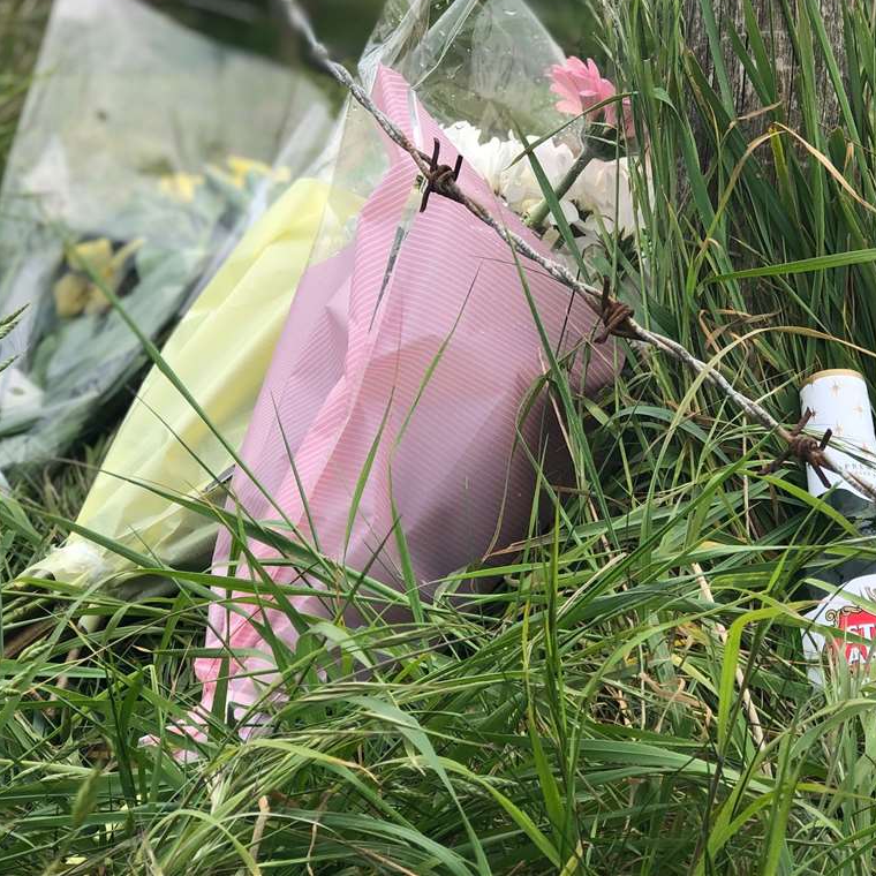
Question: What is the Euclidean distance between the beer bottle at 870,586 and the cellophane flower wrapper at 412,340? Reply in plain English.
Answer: The actual distance between the beer bottle at 870,586 and the cellophane flower wrapper at 412,340 is close to 0.261 metres.

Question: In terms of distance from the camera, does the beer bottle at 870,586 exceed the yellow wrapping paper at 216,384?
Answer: no

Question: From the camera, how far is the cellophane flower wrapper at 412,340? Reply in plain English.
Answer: Measured from the camera, the cellophane flower wrapper at 412,340 is 1.131 metres away.

